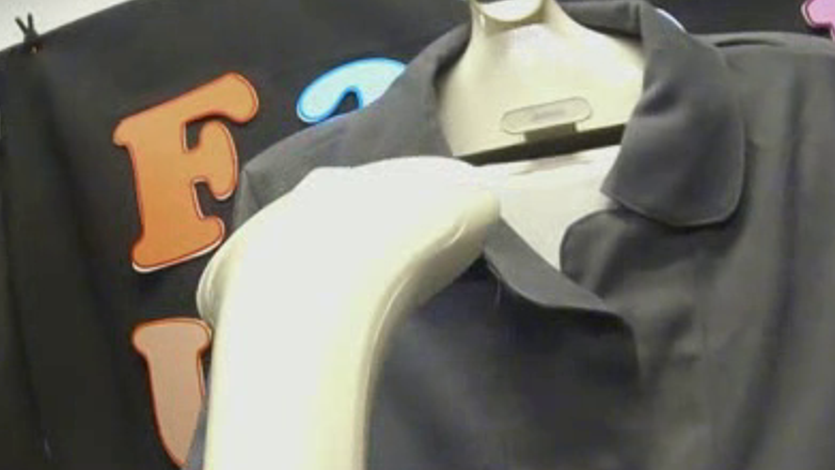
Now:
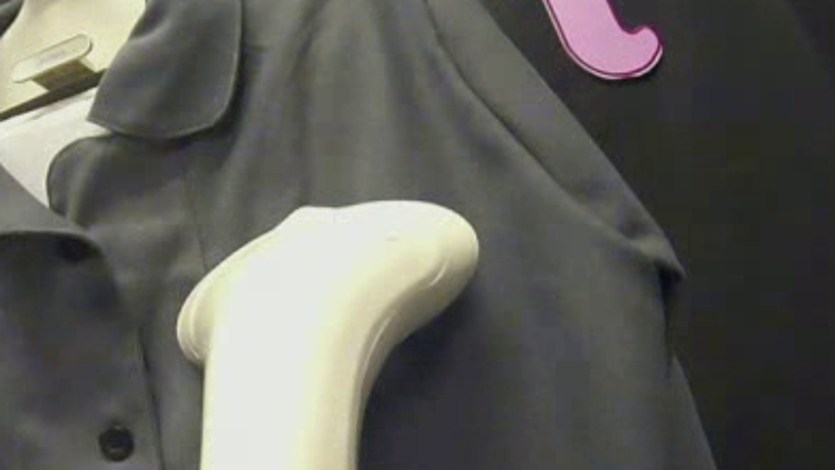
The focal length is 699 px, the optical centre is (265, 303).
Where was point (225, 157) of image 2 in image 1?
[728, 248]
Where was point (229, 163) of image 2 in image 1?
[732, 255]
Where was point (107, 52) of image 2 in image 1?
[602, 120]
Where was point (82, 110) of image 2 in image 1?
[587, 177]
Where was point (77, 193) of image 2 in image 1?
[598, 266]
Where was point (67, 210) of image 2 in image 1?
[584, 280]
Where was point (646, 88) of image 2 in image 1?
out of view
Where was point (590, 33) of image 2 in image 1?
out of view
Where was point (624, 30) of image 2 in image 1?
out of view
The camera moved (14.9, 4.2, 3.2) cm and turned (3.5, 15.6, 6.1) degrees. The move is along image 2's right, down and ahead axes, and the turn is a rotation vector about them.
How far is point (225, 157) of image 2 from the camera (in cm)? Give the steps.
In image 1: (728, 248)
Lens distortion: too large to triangulate
Depth by eye: about 29.3 cm
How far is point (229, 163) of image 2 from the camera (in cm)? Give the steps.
In image 1: (732, 255)
Lens distortion: too large to triangulate
Depth by eye: about 29.2 cm
